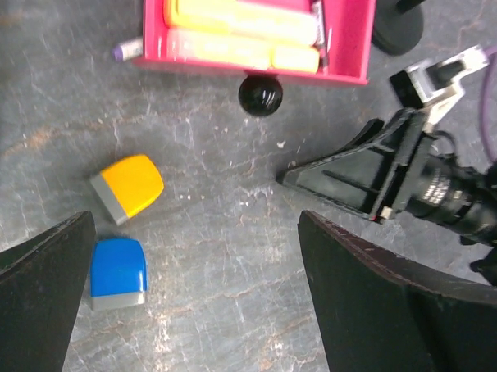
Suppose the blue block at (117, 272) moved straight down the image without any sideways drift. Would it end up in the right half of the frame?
no
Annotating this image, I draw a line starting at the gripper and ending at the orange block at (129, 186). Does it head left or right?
left
